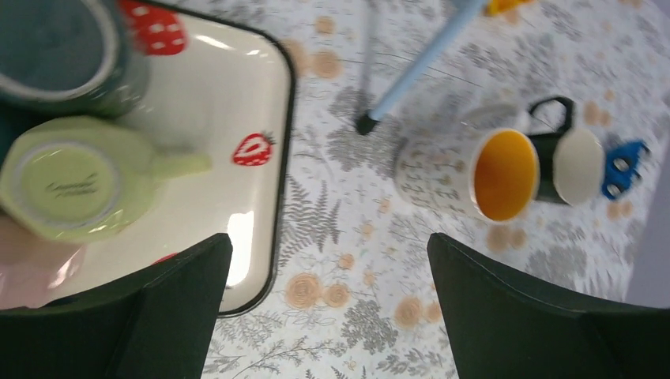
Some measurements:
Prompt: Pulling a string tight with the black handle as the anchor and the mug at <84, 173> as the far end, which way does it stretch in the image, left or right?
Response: left

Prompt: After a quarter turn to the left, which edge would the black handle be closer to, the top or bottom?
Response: top

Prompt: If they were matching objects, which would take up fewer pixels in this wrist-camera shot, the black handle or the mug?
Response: the black handle

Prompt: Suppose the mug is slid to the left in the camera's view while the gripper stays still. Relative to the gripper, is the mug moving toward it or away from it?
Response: away from it

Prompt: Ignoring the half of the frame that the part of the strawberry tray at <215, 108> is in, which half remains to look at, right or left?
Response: right

